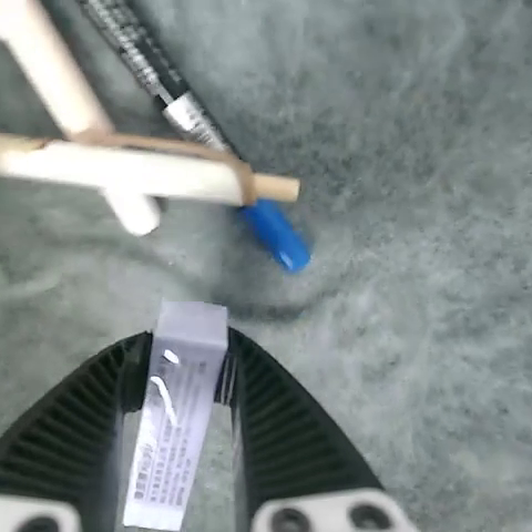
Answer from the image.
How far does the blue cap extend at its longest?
2.5 cm
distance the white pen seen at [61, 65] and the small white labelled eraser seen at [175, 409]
9.5 cm
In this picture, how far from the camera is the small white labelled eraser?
12.5 cm
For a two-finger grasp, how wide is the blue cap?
1.1 cm
